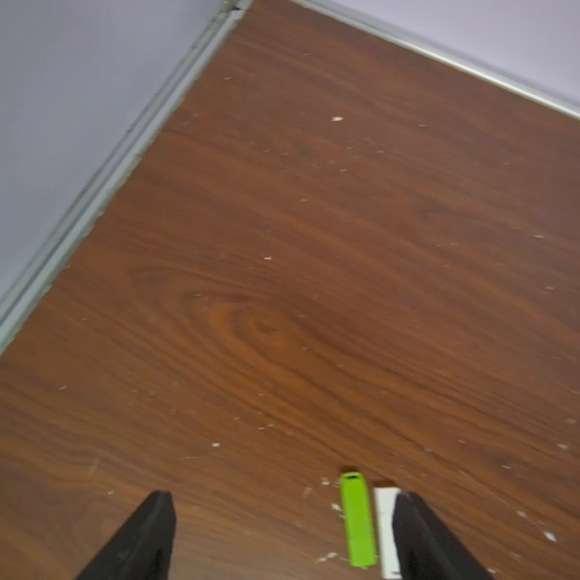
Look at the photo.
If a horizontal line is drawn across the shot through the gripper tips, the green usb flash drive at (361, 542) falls below it.
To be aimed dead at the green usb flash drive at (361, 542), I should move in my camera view down.
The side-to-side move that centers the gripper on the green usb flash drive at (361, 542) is 0.055 m right.
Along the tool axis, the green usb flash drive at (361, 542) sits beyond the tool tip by 0.075 m.
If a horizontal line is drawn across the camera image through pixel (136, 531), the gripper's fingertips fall above it.
